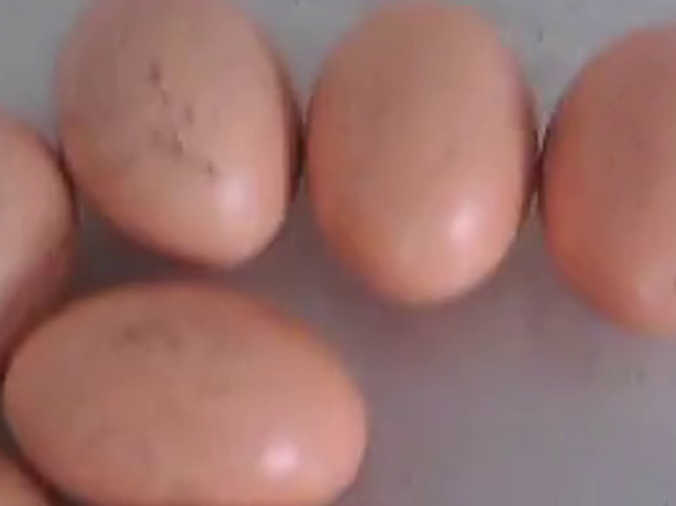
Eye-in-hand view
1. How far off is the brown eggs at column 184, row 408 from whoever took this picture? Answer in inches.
About 7.8 in.
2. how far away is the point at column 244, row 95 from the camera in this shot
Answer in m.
About 0.219 m.
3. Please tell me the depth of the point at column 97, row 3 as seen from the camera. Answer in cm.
About 22.8 cm.
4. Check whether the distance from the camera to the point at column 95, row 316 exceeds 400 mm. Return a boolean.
False
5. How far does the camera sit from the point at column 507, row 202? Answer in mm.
About 220 mm.
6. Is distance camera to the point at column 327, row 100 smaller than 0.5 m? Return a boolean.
True
